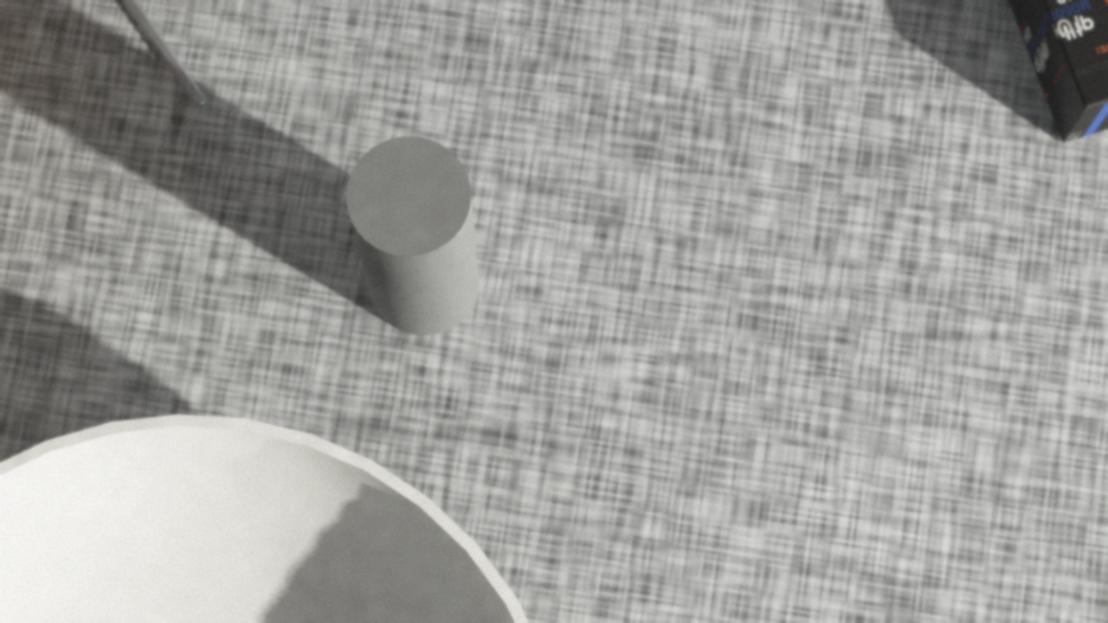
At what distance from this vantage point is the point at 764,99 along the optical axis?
72.6cm

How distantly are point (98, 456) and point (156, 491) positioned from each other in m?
0.021

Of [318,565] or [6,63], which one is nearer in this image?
[318,565]

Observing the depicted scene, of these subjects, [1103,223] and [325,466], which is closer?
[325,466]

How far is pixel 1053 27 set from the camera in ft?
2.289

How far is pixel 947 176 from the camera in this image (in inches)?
28.36

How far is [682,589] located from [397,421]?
90mm

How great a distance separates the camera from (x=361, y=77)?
0.726 m

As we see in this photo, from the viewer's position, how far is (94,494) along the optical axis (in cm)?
66.7

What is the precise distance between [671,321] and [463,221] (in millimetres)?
102

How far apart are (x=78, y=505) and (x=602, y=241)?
161 millimetres

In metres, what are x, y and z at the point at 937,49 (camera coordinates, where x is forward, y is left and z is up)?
(0.729, -0.109, 0.074)

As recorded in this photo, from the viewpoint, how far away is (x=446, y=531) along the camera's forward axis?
642 mm

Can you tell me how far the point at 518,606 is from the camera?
2.091ft

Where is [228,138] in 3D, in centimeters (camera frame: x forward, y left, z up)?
(72.2, 9.2, 4.9)

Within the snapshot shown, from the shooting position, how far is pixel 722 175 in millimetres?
720
